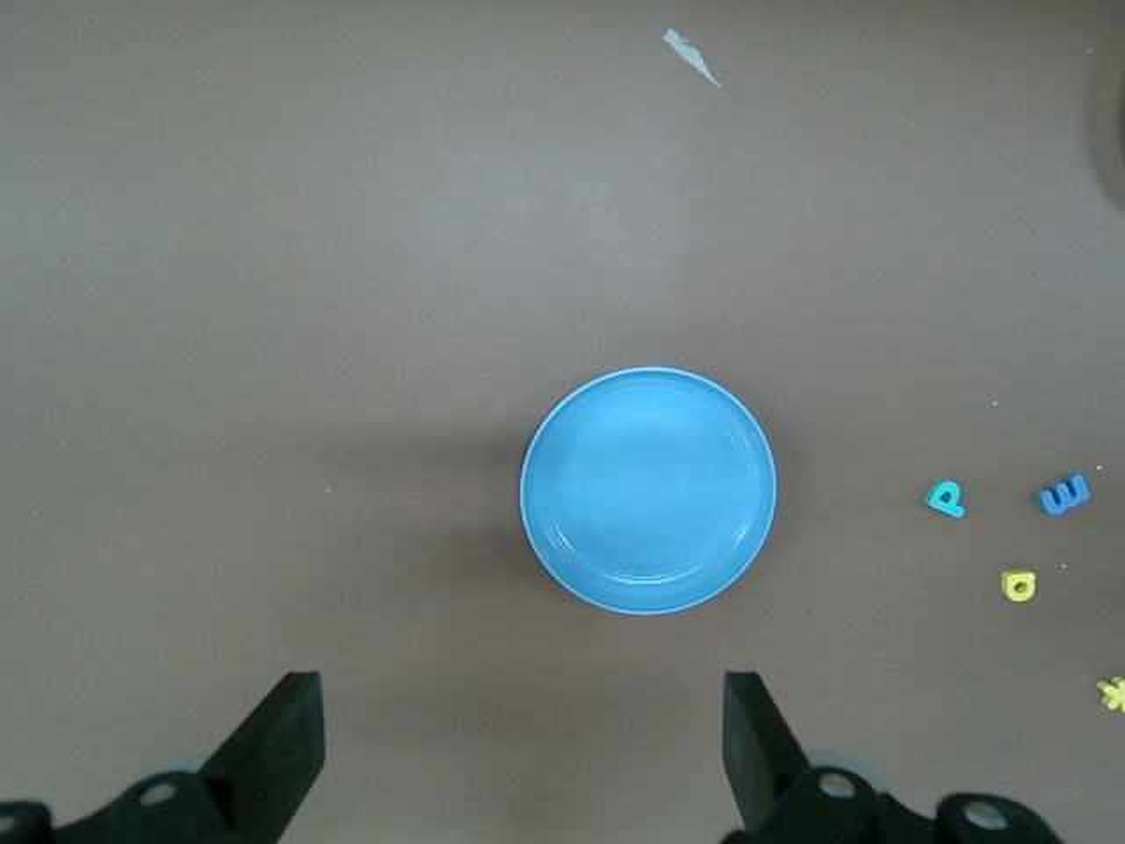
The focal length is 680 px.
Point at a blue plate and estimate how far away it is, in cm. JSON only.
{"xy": [651, 479], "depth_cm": 53.8}
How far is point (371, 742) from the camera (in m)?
0.578
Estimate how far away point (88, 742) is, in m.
0.570
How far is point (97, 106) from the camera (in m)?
0.488
